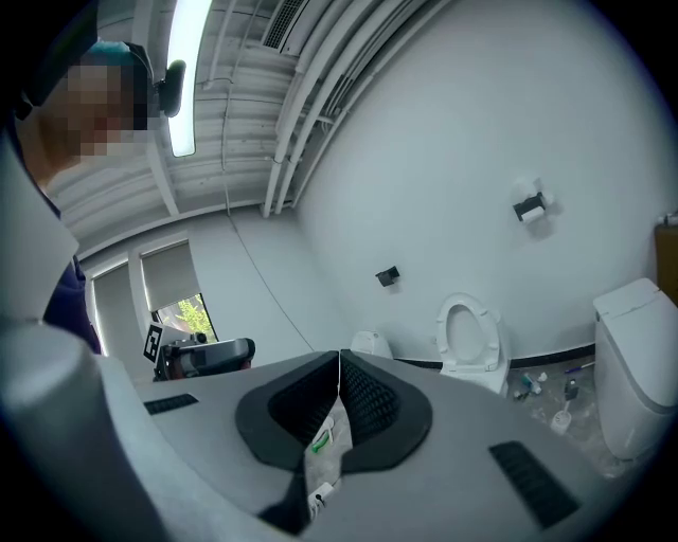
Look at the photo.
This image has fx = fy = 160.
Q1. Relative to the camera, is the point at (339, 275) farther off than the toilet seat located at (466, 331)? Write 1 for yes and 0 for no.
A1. 1

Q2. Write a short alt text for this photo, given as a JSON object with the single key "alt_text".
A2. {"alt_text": "Fisheye view over a gray and black gripper in a room with white toilets, exposed ceiling pipes and a person at the left edge"}

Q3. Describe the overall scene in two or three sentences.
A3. A wide-angle view from a gripper shows a room with pale walls, toilets along one side and small items scattered on the gray floor. Exposed pipes and a long bright light run across the ceiling, and windows with shades are on the left. A person with a blurred face, wearing something on their head, is at the left edge.

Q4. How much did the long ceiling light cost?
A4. The photo can't show what the light cost.

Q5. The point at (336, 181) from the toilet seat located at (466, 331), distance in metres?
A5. 1.66

